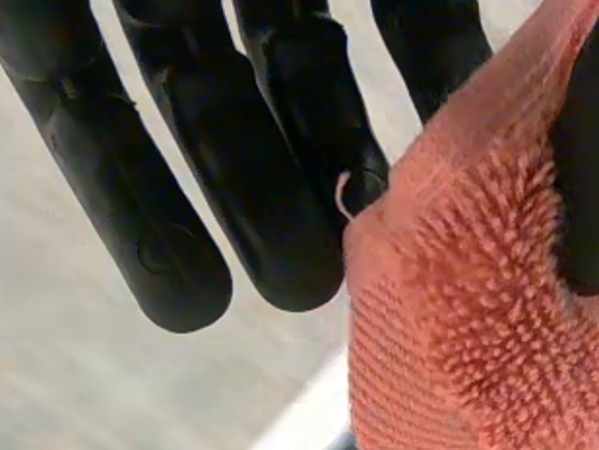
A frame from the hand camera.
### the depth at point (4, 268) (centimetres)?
64 centimeters

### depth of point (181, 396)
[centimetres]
70 centimeters

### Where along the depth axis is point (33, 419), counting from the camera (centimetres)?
67 centimeters

